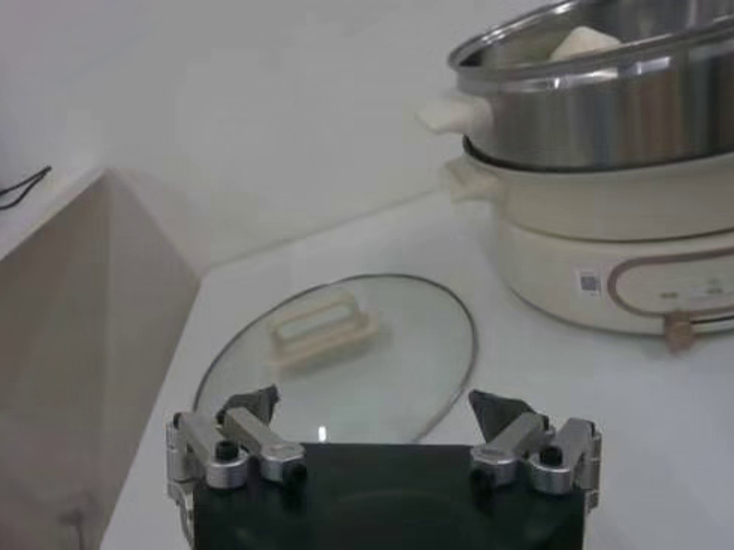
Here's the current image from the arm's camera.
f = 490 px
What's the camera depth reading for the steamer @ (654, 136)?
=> ~28.9 cm
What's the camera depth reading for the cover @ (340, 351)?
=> ~47.3 cm
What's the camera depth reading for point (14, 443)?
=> ~88.0 cm
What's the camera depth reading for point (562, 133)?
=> ~31.6 cm
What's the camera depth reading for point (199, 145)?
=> ~67.6 cm
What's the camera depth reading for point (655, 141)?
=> ~28.9 cm
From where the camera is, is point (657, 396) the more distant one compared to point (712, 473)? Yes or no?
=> Yes
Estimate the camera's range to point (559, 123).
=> ~31.2 cm
